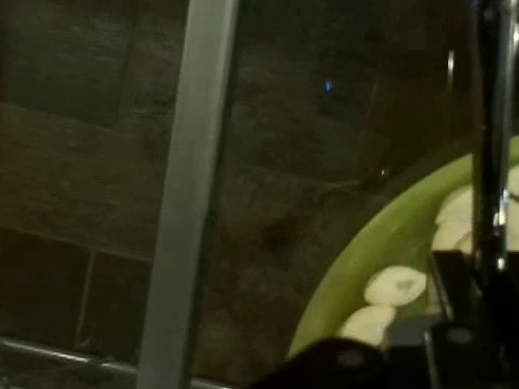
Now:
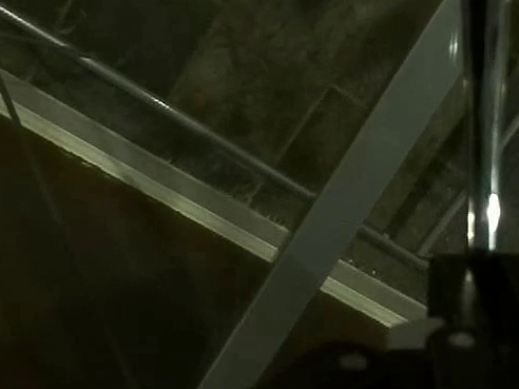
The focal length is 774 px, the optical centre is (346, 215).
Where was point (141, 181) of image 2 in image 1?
out of view
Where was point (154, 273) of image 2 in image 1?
out of view
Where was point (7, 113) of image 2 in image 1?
out of view
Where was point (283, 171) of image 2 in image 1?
out of view
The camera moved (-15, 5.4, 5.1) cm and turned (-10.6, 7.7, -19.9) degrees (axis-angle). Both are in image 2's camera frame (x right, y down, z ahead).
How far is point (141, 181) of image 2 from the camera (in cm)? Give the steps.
Match in image 1: out of view, so can't triangulate
Depth by eye ≈ 89.9 cm
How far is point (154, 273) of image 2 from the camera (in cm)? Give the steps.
Match in image 1: out of view, so can't triangulate
Depth by eye ≈ 73.9 cm
